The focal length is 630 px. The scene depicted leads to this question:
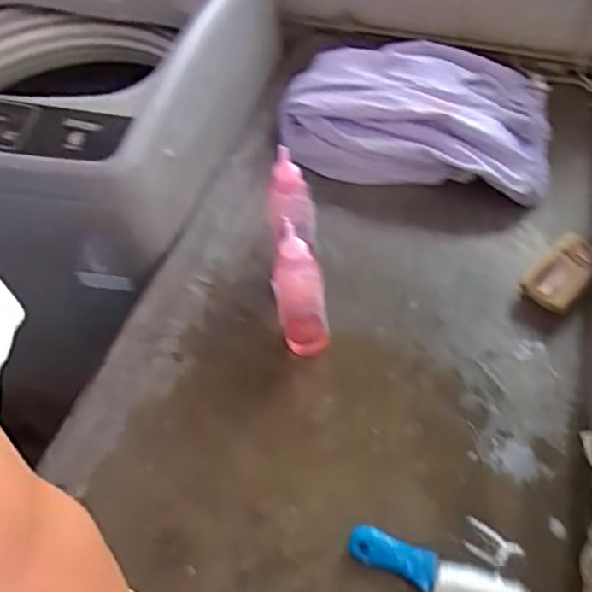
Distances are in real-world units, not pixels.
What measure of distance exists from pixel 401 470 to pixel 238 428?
173 millimetres

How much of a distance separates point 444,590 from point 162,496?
0.285m

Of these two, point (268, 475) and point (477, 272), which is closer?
point (268, 475)

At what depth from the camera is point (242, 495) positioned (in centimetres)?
63.4

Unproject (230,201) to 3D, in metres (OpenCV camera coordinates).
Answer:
(-0.077, -0.125, 0.861)

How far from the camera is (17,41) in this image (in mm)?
1089

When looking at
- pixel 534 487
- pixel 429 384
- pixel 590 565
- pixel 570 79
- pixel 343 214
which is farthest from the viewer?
pixel 570 79

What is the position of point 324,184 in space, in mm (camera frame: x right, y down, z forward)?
(46, -157, 891)

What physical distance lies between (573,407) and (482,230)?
11.48 inches

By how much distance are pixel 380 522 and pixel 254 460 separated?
0.459ft

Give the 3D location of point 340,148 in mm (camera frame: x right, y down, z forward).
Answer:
(66, -200, 855)

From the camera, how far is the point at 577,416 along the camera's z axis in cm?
63.0

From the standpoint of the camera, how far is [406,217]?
85.5 centimetres

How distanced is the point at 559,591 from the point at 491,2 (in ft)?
2.684

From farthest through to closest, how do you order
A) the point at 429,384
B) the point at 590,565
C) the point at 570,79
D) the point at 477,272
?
the point at 570,79 → the point at 477,272 → the point at 429,384 → the point at 590,565

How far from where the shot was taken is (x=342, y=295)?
76.1 centimetres

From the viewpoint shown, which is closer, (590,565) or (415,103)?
(590,565)

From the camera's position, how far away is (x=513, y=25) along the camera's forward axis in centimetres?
94.7

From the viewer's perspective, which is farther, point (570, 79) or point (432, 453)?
point (570, 79)

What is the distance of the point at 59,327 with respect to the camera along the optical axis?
92.6 centimetres

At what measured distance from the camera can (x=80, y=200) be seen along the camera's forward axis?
75.9cm

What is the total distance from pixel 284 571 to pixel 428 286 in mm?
359

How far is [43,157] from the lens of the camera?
732mm
